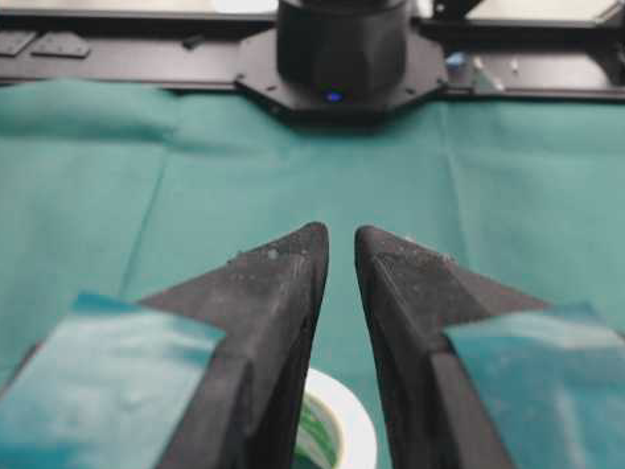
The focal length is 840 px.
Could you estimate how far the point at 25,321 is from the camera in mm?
542

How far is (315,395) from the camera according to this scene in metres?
0.445

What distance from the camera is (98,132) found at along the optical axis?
74.6 centimetres

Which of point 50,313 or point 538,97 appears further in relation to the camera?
point 538,97

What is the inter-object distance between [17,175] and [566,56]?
0.581 meters

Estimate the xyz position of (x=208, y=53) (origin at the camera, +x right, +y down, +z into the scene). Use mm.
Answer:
(-114, -197, 911)

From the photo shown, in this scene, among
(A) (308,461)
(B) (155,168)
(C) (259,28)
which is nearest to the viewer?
(A) (308,461)

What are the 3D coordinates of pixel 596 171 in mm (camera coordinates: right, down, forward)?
(242, -54, 713)

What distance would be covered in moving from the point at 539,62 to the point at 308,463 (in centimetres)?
59.0

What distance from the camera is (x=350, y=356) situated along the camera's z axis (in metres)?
0.520

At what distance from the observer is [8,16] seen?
0.954 m

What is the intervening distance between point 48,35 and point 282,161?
0.389 metres

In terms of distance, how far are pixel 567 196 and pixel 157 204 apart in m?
0.328

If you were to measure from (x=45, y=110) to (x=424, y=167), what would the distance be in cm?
34.8

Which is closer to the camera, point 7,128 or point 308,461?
point 308,461

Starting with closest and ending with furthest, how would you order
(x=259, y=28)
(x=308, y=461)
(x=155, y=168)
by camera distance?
(x=308, y=461), (x=155, y=168), (x=259, y=28)

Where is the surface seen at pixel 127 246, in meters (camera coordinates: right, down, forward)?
(-0.134, 0.009, 0.612)

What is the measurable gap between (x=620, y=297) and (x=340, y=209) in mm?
216

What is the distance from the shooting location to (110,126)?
751mm

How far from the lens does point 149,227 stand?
0.632 meters

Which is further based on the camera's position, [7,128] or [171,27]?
[171,27]

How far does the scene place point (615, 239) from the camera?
24.75 inches

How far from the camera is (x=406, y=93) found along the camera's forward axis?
2.572ft
